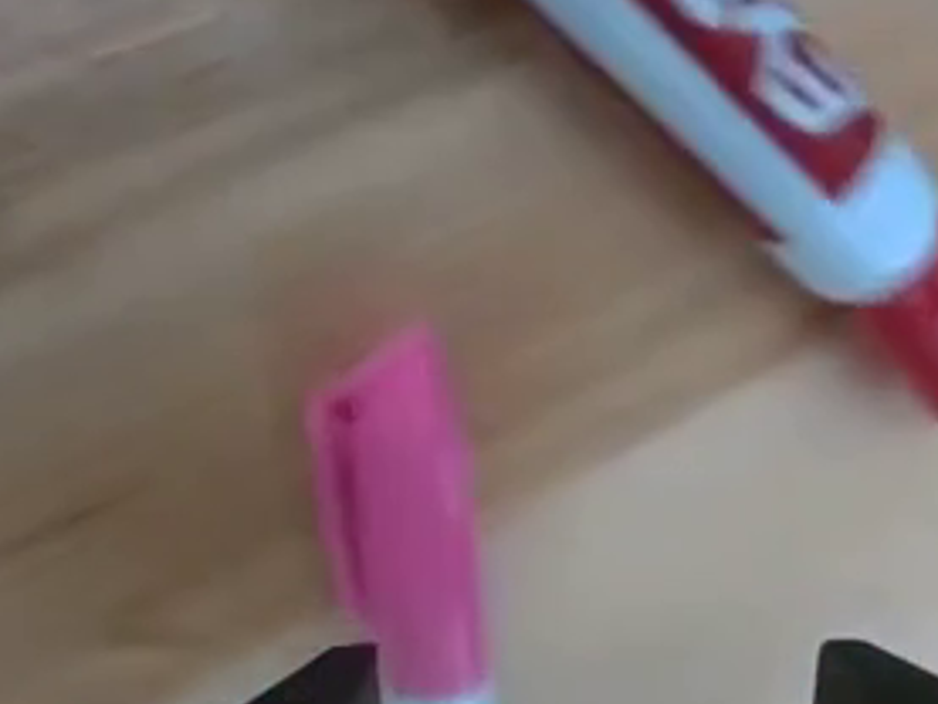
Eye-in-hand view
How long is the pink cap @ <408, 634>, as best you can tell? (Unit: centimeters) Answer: approximately 4 centimeters
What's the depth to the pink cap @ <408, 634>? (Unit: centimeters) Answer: approximately 12 centimeters
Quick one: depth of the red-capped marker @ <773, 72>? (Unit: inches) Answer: approximately 4 inches
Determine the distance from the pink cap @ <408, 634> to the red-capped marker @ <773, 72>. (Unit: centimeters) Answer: approximately 7 centimeters
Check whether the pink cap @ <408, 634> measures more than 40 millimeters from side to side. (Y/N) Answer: N
